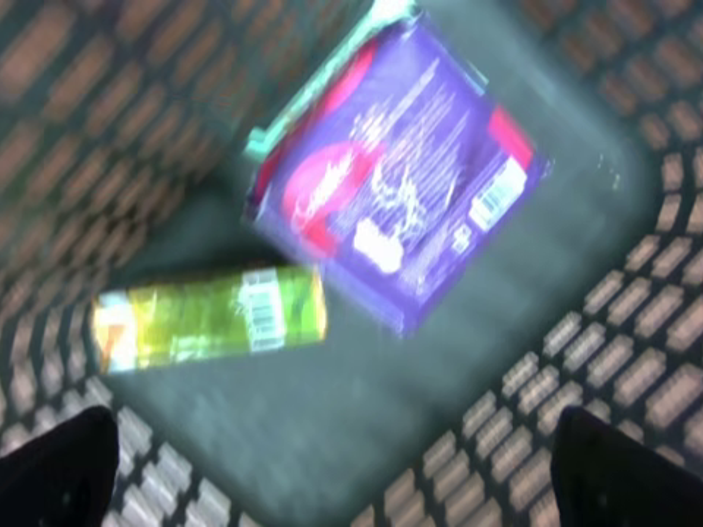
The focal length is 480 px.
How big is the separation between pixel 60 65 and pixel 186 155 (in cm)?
11.5

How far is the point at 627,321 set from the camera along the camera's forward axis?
268 mm

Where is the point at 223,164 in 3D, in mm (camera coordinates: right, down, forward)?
(-82, -63, 301)

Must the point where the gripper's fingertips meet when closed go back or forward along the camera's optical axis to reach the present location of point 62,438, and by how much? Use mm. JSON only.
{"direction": "back", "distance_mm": 20}

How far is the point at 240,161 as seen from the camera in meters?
0.31

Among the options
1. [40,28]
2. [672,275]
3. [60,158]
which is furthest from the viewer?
[672,275]

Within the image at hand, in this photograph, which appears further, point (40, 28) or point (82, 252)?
point (82, 252)

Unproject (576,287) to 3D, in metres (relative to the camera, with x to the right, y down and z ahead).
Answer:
(0.147, 0.016, 0.319)

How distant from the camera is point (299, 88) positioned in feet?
0.98

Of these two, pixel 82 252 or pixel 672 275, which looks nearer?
pixel 82 252

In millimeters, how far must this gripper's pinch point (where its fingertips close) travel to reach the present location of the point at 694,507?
59

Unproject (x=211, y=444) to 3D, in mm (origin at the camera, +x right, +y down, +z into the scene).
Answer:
(-98, 126, 326)

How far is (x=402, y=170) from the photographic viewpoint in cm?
23.9

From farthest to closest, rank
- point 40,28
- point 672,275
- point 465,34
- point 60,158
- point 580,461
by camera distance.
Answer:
point 465,34 > point 672,275 > point 60,158 > point 40,28 > point 580,461

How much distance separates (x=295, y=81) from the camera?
0.965 feet

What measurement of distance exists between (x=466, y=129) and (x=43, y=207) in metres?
0.20

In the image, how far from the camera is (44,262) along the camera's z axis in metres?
0.22

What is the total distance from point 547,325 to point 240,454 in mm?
226

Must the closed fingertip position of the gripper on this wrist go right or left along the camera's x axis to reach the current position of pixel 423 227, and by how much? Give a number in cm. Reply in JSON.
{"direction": "right", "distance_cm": 4.3}

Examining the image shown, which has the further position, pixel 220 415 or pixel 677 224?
pixel 220 415

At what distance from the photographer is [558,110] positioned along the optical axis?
0.32m

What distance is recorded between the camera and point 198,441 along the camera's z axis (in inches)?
12.77

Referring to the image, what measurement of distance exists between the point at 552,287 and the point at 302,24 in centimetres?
22.7

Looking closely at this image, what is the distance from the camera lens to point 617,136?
31.4cm

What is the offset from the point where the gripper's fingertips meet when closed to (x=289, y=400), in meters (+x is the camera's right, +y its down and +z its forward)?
(-0.038, 0.061, 0.232)

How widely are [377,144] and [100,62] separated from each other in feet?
0.41

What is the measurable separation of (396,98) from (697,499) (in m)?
0.20
